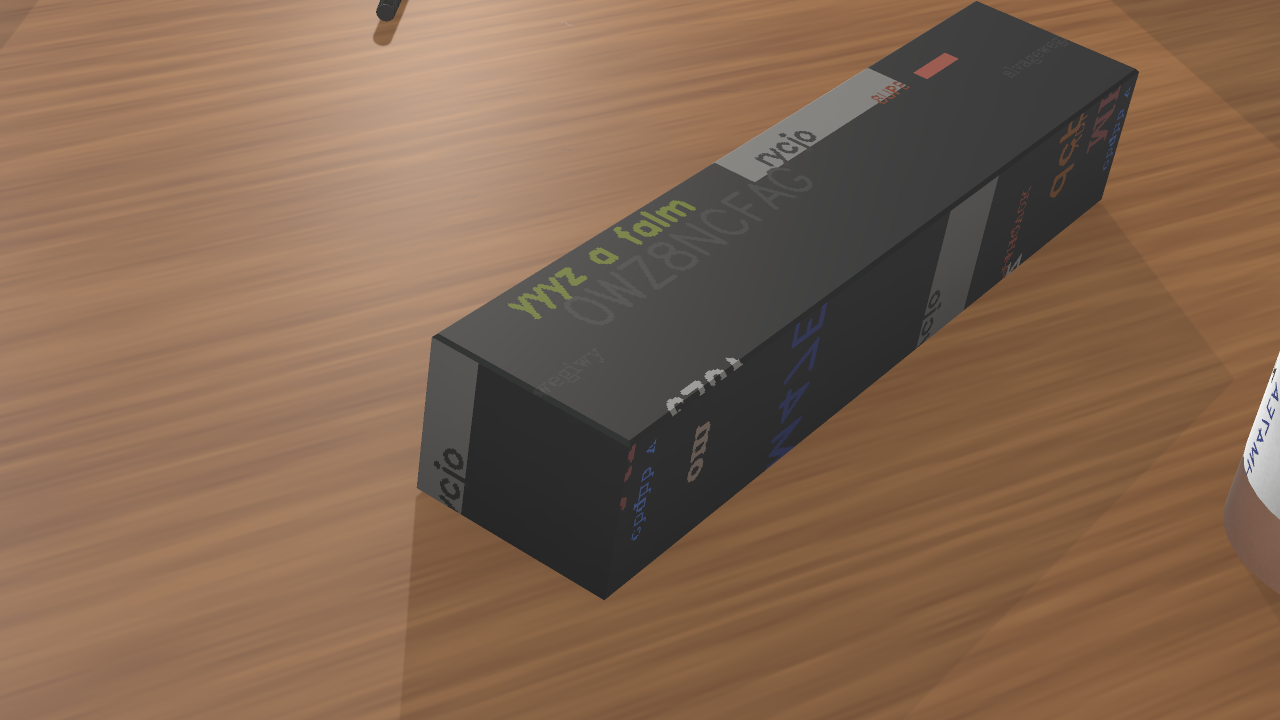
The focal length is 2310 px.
Q1. Check which of pixel column 485, row 89 and the box at pixel column 762, row 294 is farther from the camera.
Options: pixel column 485, row 89 | the box at pixel column 762, row 294
A1. pixel column 485, row 89

Q2. Check which of pixel column 937, row 297 and pixel column 687, row 353 is farther from the camera.
Options: pixel column 687, row 353 | pixel column 937, row 297
A2. pixel column 937, row 297

Q3. Check which of pixel column 536, row 43 and pixel column 622, row 379 is farther from the camera.
Options: pixel column 622, row 379 | pixel column 536, row 43
A3. pixel column 536, row 43

